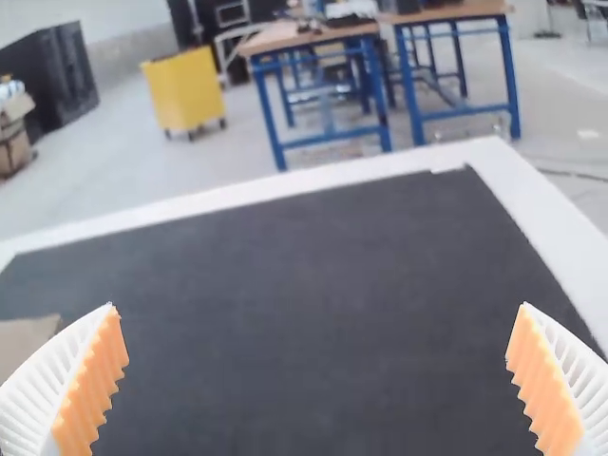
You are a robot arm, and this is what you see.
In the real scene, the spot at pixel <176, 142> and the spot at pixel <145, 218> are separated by 387 centimetres, point to point.
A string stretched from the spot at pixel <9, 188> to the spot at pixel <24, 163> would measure 81 centimetres.
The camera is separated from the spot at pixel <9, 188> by 507 centimetres.
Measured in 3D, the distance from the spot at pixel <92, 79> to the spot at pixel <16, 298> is 693 centimetres.
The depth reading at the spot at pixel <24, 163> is 574 centimetres.
